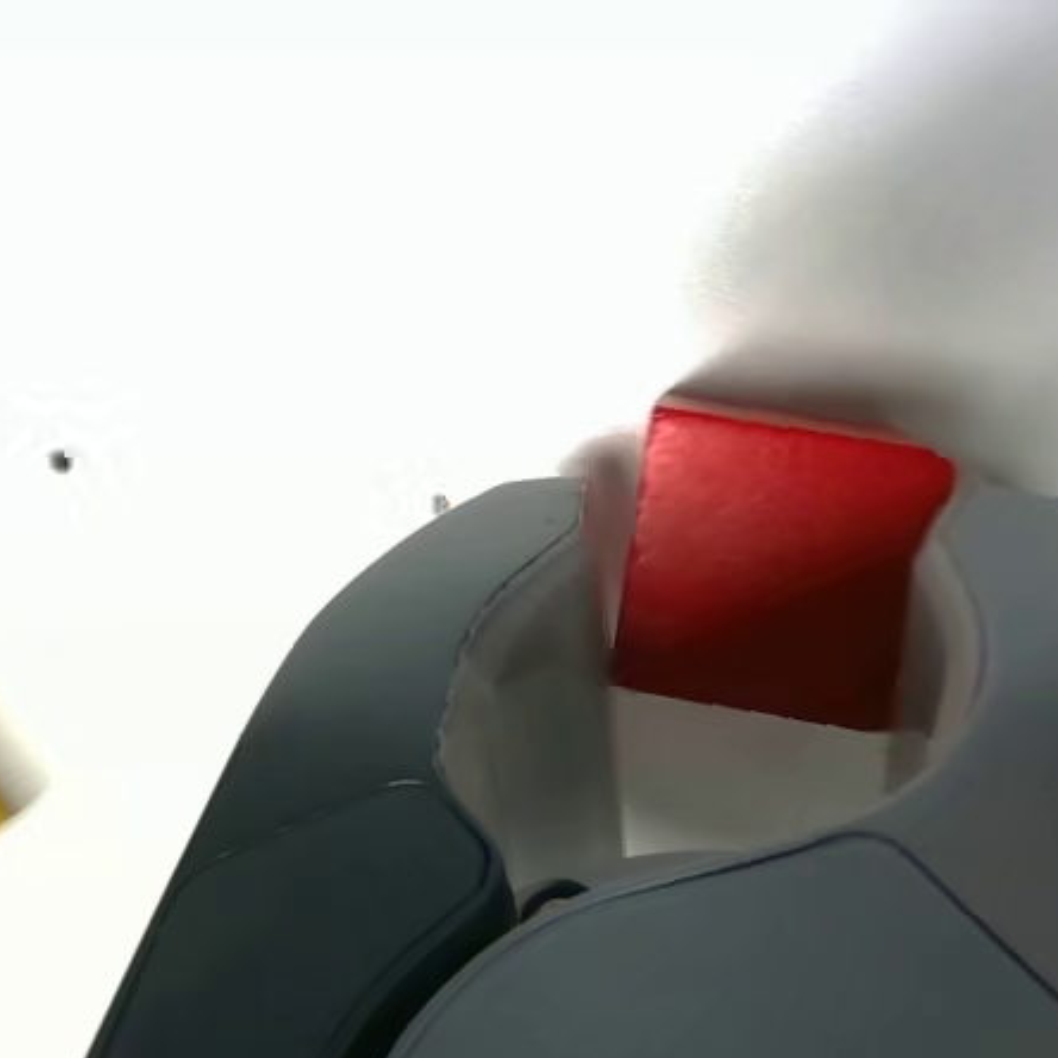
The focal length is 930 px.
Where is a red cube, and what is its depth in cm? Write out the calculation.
Position in the image: (778, 561)
Edge pixels: (755, 710), (806, 424)
Apparent size = √((806 - 755)² + (710 - 424)²) = 291 px
True size ≈ 3.8 cm
Depth = focal length · true size / apparent size = 930 · 3.8 / 291 = 12.1 cm
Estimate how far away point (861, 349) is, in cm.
15.4
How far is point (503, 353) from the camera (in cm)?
16.0
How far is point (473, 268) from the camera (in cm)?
15.7
